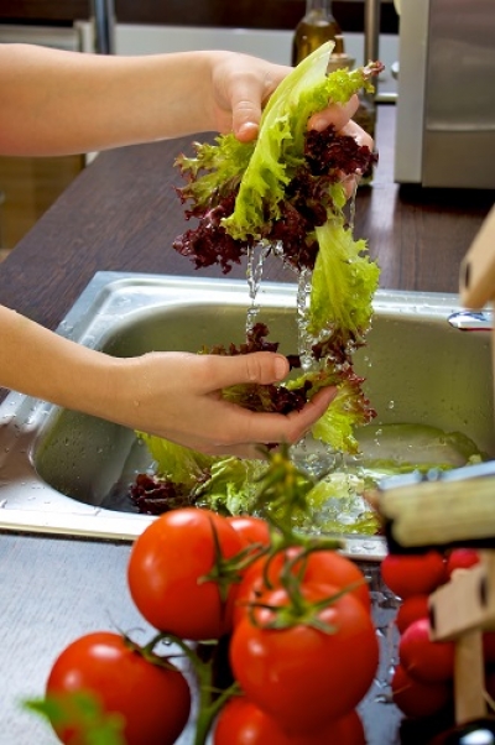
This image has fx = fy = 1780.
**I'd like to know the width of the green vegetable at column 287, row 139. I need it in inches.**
2.9

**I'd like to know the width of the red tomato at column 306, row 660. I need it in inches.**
3.0

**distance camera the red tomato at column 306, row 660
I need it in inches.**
35.5

